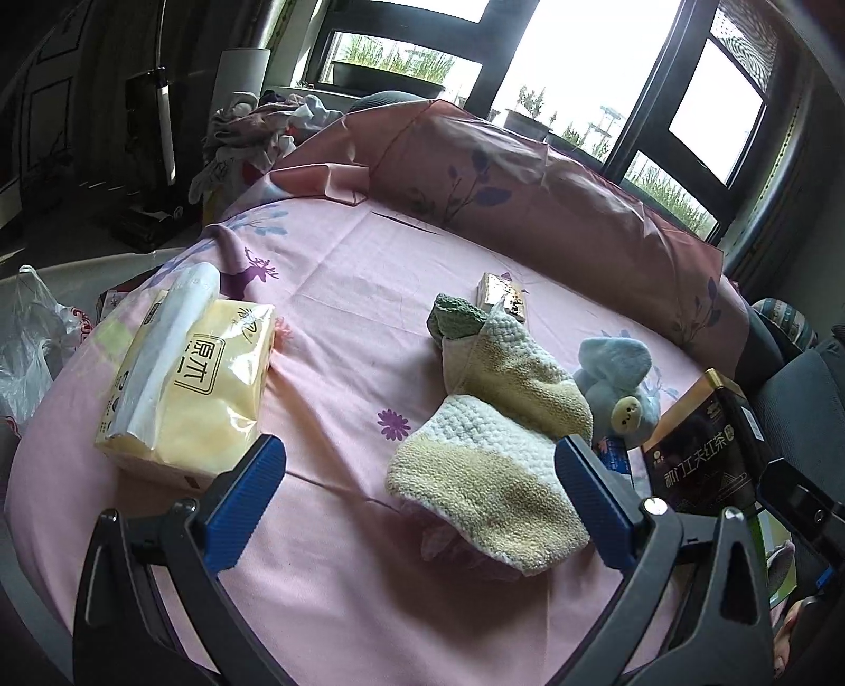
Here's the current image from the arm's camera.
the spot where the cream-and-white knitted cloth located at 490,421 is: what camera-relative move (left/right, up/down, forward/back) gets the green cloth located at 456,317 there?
right: 18 mm, down: 71 mm, back: 51 mm
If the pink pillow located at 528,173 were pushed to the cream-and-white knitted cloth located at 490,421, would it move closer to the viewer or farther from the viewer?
closer
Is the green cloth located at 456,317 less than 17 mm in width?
nope
